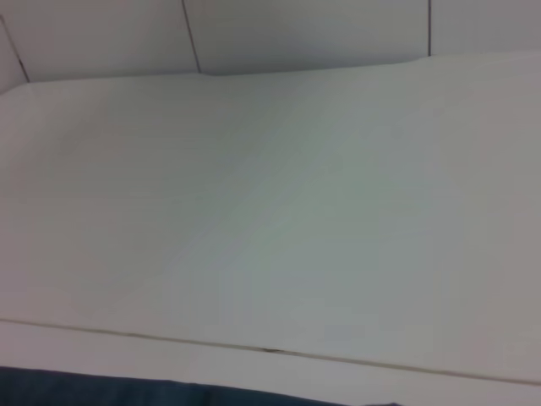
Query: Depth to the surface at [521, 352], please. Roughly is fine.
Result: 32 cm
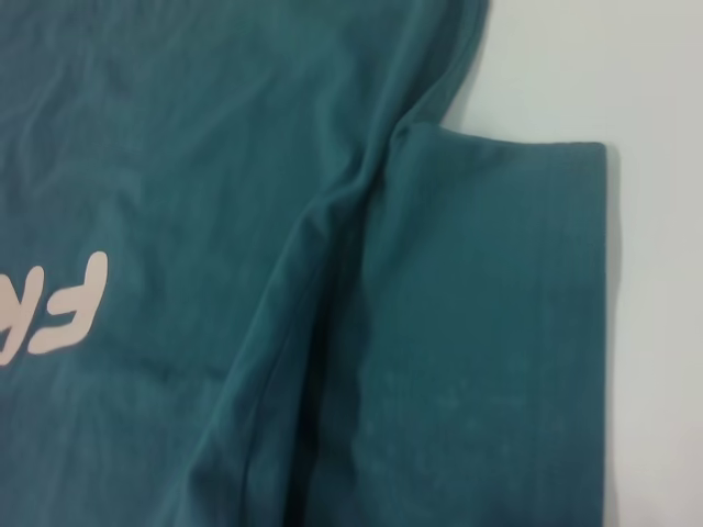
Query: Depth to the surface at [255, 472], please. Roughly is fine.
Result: 20 cm
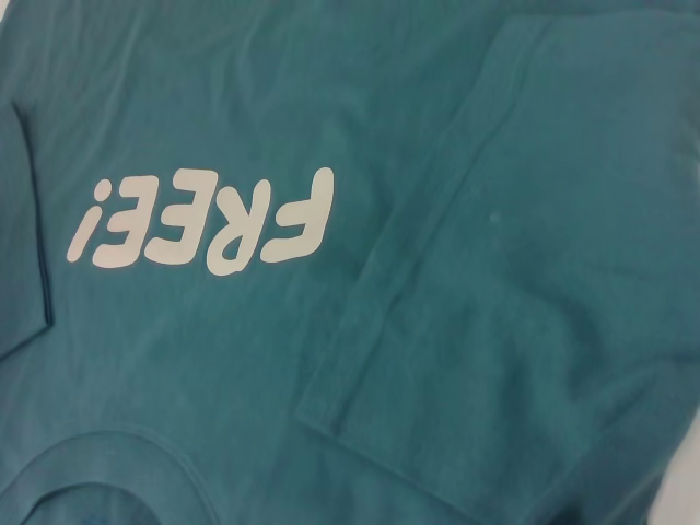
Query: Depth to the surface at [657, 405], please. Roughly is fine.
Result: 20 cm
